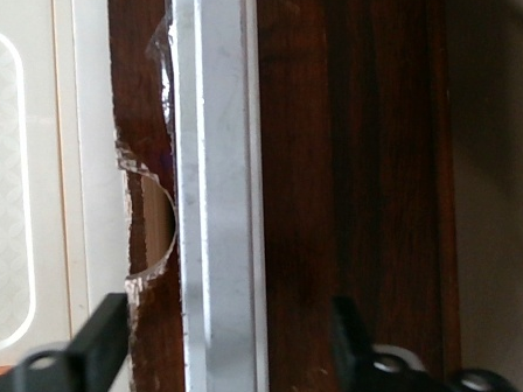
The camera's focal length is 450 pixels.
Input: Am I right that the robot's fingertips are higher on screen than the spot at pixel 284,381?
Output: Yes.
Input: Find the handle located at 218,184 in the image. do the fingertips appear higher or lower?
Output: Lower.
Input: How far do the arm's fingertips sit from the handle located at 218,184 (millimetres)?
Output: Roughly 51 millimetres.
